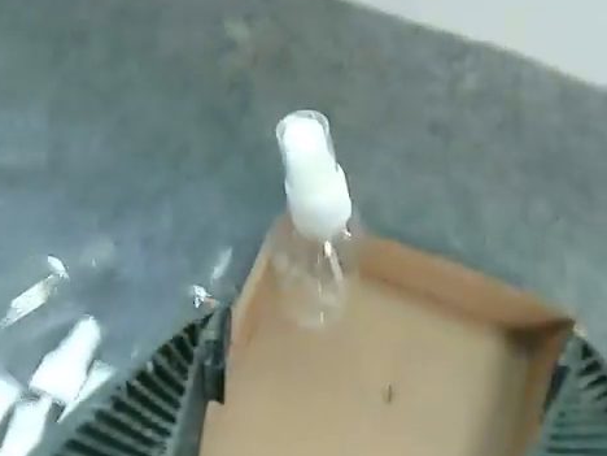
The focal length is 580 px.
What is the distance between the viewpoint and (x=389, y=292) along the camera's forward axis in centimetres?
31.6

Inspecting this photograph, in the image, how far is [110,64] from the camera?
36.9cm

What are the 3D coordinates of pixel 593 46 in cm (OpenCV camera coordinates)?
(16.7, -10.5, 33.9)

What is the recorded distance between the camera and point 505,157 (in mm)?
344

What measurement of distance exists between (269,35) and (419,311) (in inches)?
7.83

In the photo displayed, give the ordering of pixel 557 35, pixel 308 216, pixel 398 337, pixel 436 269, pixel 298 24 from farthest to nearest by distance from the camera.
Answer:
pixel 298 24
pixel 557 35
pixel 398 337
pixel 436 269
pixel 308 216

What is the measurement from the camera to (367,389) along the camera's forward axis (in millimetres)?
299

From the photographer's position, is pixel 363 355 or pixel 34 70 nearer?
pixel 363 355

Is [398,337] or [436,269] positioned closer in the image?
[436,269]

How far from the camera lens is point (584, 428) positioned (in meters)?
0.094

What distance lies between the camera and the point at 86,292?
1.037 ft

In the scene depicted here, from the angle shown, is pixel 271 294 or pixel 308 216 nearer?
pixel 308 216

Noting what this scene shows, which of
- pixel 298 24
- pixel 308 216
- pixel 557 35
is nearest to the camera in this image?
pixel 308 216

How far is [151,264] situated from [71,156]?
8.6 cm

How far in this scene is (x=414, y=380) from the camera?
0.300 m

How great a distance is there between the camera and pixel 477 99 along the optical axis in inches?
14.12

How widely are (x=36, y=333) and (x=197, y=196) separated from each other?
112mm

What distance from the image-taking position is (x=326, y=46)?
37.4cm

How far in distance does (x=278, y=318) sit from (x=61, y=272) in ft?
0.401

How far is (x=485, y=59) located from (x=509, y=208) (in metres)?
0.101

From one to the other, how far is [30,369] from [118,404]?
0.792ft

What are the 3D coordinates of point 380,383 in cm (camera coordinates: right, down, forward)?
(3.9, 7.9, 29.9)

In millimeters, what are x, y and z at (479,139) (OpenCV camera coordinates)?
(104, -52, 349)
